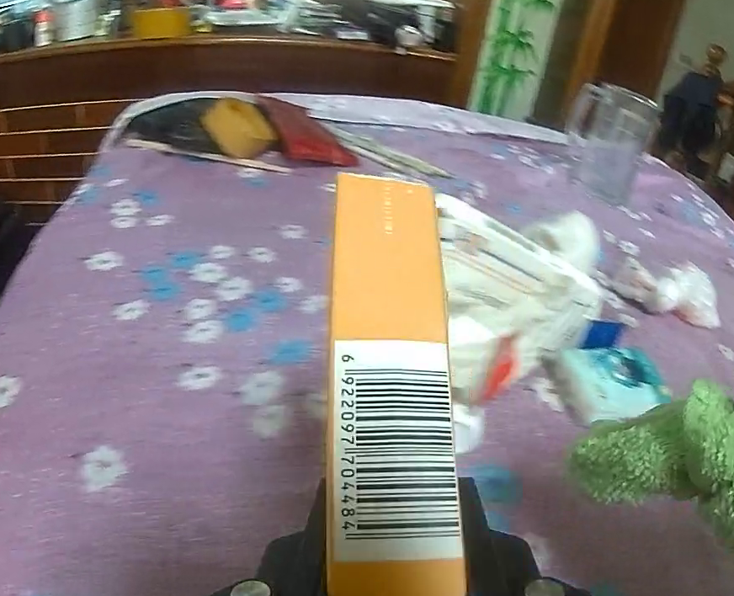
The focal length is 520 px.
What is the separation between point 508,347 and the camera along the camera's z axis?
0.234 m

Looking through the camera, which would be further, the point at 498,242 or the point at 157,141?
the point at 157,141

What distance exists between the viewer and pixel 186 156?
1.687 ft

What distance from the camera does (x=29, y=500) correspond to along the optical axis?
0.185 meters

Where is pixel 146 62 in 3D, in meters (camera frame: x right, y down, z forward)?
(-0.391, -0.426, 0.794)

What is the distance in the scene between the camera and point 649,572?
197mm

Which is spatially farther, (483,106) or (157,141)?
(483,106)

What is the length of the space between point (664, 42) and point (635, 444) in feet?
17.364

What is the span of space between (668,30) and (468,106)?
448.7 centimetres

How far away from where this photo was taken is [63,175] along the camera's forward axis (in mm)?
892

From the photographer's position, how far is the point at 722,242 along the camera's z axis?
0.589m

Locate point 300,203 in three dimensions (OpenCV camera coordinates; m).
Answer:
(-0.060, -0.086, 0.459)

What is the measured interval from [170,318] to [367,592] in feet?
0.860

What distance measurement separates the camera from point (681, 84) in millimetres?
2476

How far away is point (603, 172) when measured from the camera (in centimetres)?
61.2

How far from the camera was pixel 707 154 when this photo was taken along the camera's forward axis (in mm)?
2763

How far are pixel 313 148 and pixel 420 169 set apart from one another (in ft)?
0.407

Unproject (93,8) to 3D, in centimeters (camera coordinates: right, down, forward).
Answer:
(-53.9, -58.3, 79.9)

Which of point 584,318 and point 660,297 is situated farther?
point 660,297

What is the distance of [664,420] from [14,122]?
1.123 meters

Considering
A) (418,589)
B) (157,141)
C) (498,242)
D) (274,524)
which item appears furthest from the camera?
(157,141)

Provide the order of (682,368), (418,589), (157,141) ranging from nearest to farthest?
1. (418,589)
2. (682,368)
3. (157,141)

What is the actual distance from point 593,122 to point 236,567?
2.121 ft
